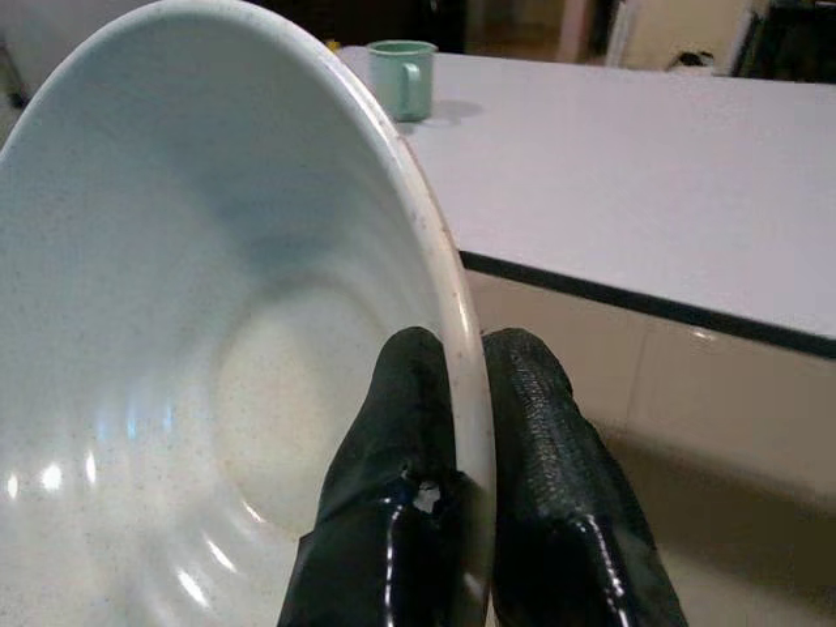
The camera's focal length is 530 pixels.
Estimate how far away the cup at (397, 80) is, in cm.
56.6
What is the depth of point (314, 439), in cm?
12.6
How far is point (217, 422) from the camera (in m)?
0.141
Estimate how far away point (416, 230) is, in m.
0.071
